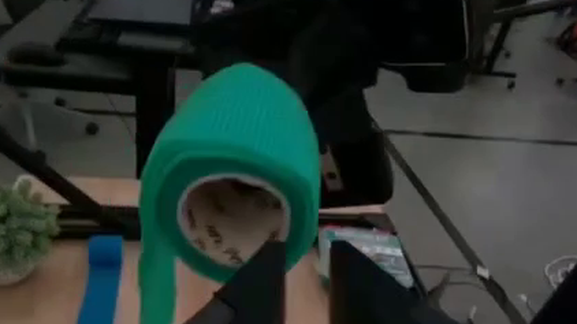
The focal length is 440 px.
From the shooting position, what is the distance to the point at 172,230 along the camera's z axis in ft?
0.41

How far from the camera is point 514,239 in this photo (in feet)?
7.63

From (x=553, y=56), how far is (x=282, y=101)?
5.80 m

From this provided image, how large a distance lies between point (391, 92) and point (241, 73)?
370.5 cm

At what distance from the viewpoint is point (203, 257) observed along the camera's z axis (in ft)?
0.42

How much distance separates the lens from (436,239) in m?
2.22

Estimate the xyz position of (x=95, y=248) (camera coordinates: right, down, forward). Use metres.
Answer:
(-0.307, 0.136, 0.673)

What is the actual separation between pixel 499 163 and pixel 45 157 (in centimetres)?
273.1

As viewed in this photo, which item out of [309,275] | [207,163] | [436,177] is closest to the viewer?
[207,163]

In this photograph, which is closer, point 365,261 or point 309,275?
point 365,261

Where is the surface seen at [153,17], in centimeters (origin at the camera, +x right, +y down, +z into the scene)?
(-33.1, -35.4, 107.4)

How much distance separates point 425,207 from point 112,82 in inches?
74.00

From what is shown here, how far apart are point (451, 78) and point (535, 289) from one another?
7.223ft

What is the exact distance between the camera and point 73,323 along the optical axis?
598mm

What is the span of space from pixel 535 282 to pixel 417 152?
3.545 feet

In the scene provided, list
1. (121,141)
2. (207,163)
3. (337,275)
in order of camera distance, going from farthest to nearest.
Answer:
(121,141)
(207,163)
(337,275)

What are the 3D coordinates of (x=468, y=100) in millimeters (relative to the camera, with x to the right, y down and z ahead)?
(1497, -511, 3833)

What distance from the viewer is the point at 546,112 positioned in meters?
3.87

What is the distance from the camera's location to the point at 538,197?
8.934 ft

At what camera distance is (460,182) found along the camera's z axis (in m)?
2.71

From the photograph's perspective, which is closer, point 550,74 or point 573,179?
point 573,179

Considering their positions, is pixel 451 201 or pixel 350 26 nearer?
pixel 350 26

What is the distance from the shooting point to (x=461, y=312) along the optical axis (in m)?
1.84
